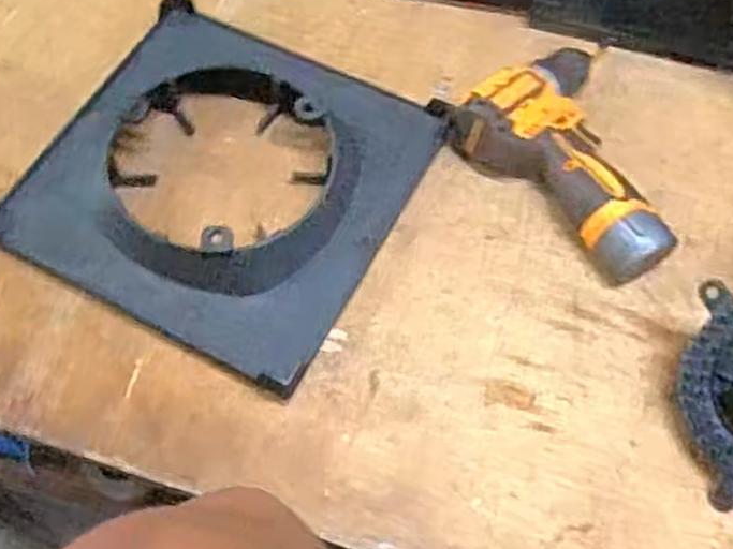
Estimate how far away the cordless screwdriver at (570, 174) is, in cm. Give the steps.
Edge pixels: (516, 65), (616, 287)
Physical size parallel to the image plane: about 20.5 cm
Size in the image = sqrt((616 - 516)^2 + (287 - 65)^2) = 243 px
Focal length: about 820 px
Distance = focal length * physical size / size in the image = 820 * 20.5 / 243 = 69.2 cm
